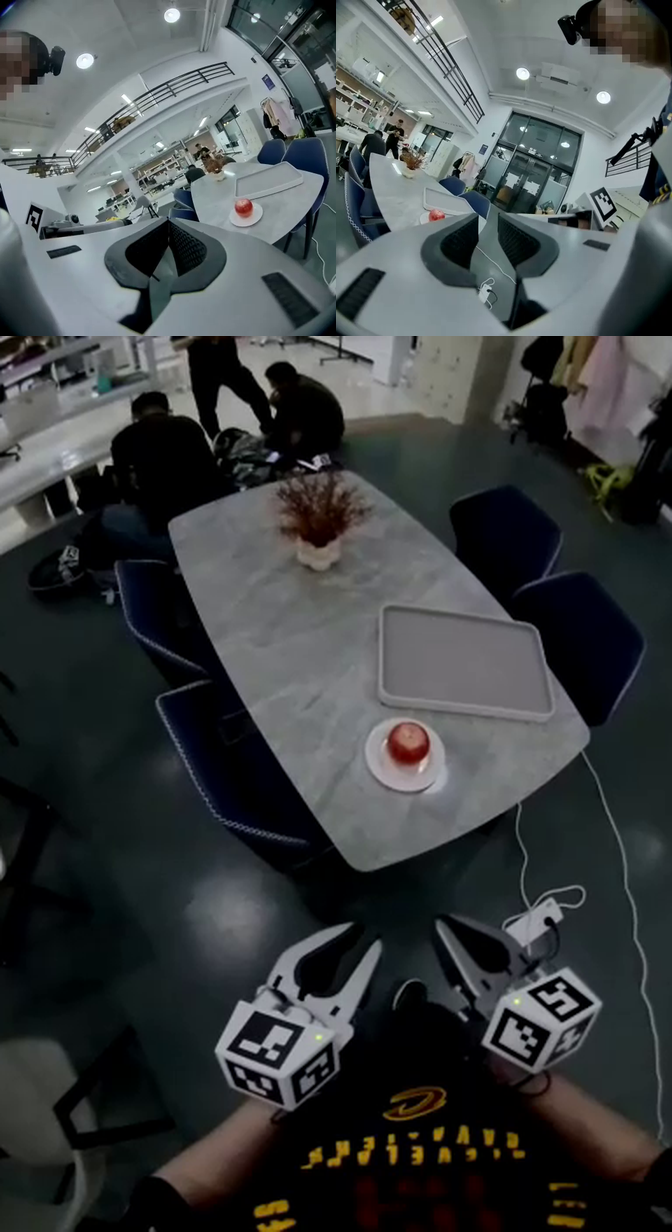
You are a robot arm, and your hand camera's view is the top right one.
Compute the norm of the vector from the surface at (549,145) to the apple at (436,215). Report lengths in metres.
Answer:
Roughly 4.613 metres
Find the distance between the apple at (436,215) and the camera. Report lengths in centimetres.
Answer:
Roughly 36.9 centimetres
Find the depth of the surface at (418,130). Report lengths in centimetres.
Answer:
Roughly 483.0 centimetres
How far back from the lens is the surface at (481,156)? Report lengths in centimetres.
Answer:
Roughly 411.3 centimetres
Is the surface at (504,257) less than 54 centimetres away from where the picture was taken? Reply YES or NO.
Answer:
NO
